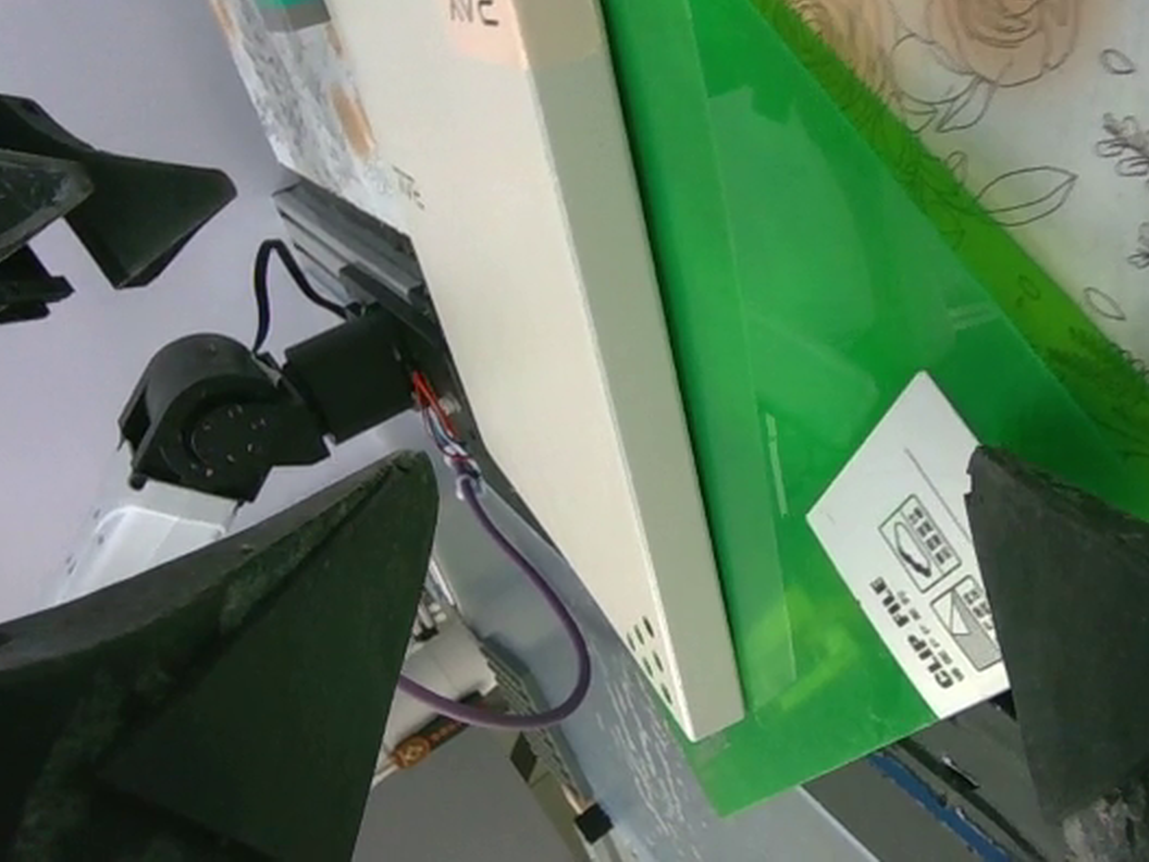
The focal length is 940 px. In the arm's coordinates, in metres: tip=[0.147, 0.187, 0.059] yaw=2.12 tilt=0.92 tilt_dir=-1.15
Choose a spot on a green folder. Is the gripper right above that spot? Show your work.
Green folder: at (847, 279)
Spot straight below the gripper: (902, 344)
Gap right in the picture ≈ -0.017 m
Gap up in the picture ≈ 0.003 m
Picture right, in the arm's axes = (cos(yaw), sin(yaw)) = (cos(2.12), sin(2.12)) = (-0.522, 0.853)
Picture up, in the arm's axes = (-sin(yaw), cos(yaw)) = (-0.853, -0.522)
Move = gap right * picture right + gap up * picture up = -0.017 * (-0.522, 0.853) + 0.003 * (-0.853, -0.522) = (0.006, -0.016) m
New position = tip + move = (0.147, 0.187) + (0.006, -0.016) = (0.153, 0.171) m
Distance to move = sqrt(0.006^2 + (-0.016)^2) = 0.017 m
Lined up (within 0.02 m)? 0.017 < 0.02, so yes
